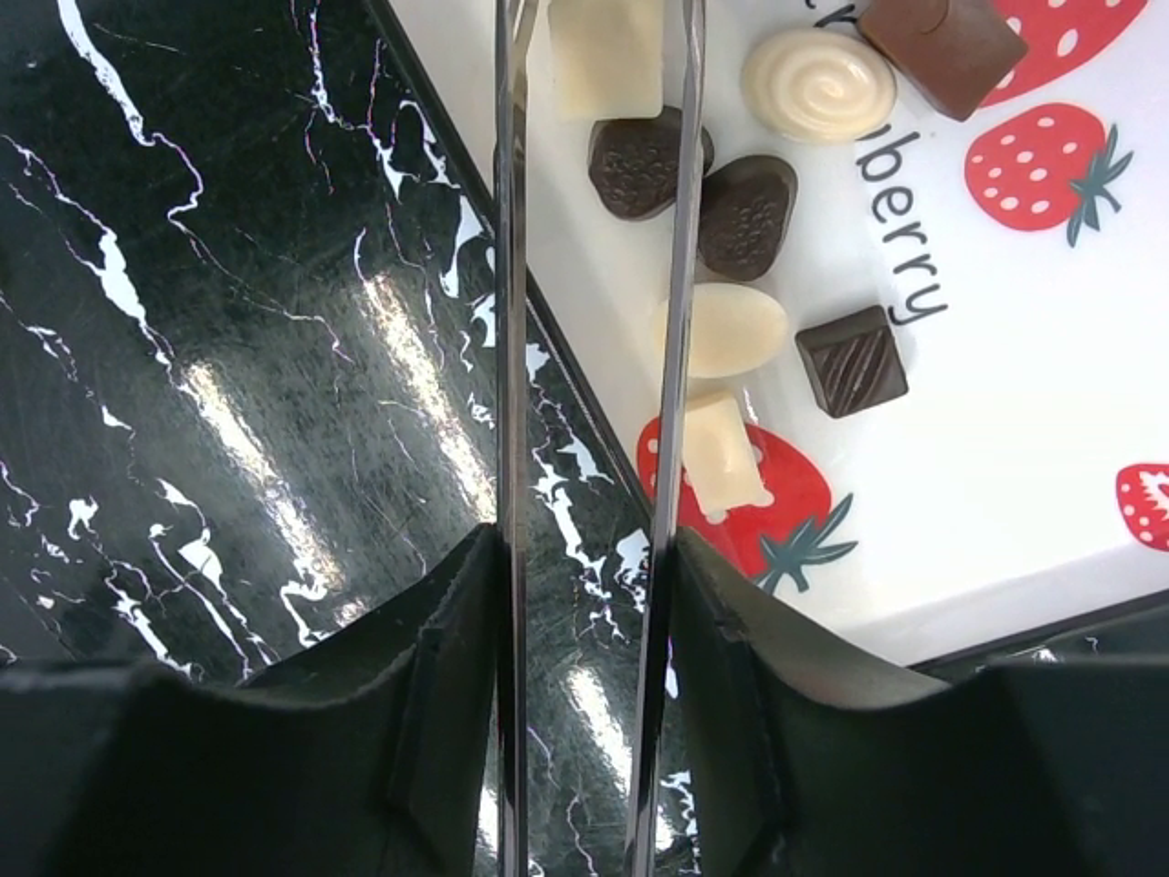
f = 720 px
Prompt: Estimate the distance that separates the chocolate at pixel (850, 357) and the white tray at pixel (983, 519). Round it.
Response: Close to 0.08 m.

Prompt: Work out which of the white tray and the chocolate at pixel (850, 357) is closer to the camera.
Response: The nearer one is the chocolate.

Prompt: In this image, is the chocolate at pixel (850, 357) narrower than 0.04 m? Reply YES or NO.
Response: YES

